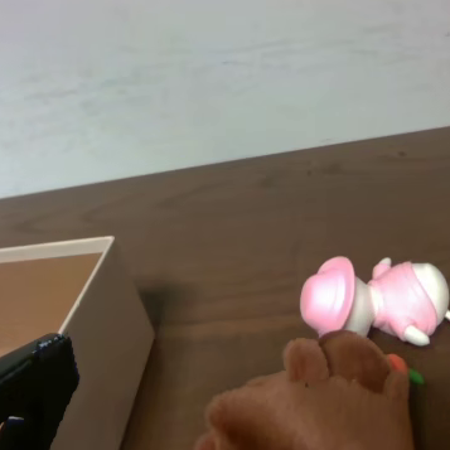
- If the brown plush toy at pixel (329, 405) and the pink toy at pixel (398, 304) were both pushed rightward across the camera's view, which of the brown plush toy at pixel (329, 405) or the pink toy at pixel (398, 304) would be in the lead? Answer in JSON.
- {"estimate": "the pink toy"}
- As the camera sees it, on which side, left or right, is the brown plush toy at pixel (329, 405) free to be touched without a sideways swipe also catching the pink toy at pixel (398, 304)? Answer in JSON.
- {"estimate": "left"}
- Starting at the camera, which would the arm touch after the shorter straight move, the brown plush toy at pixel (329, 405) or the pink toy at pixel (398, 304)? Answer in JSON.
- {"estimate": "the brown plush toy"}
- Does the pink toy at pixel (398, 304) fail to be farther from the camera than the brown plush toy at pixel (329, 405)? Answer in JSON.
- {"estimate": "no"}
